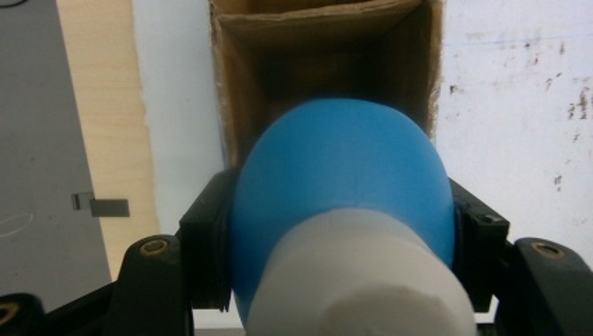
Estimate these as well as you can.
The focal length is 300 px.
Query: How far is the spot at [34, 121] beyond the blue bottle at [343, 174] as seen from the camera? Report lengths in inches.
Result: 37.0 in
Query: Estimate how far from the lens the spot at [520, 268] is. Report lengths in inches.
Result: 2.5 in
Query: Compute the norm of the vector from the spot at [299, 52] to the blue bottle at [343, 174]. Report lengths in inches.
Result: 7.9 in
